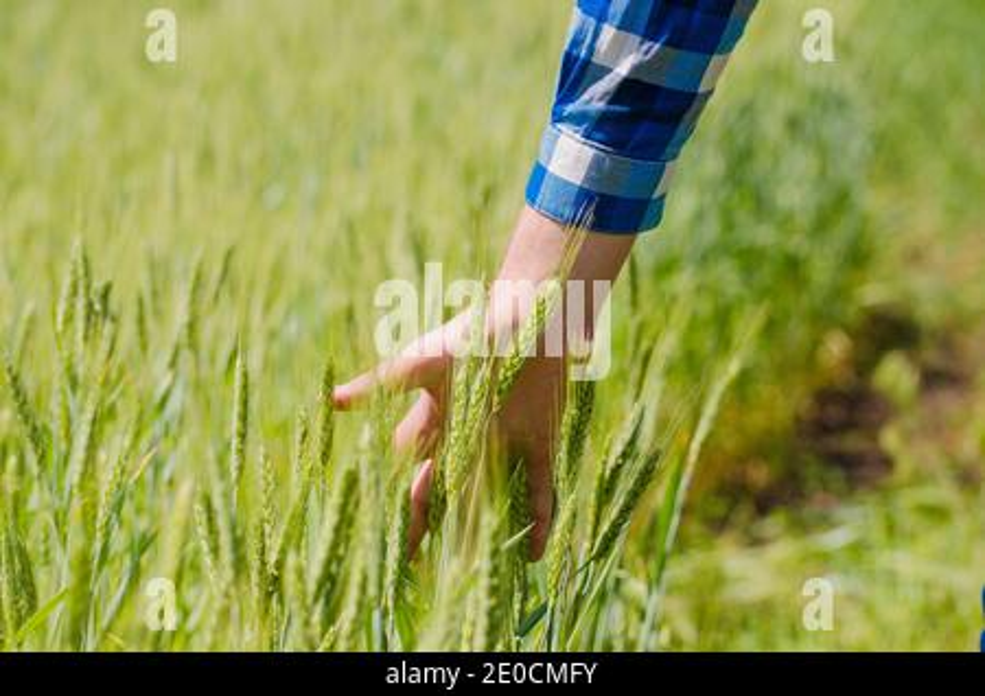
### the depth at the shirt cuff at (x=596, y=187)? Answer in a sentence.
Its depth is about 1.35 m.

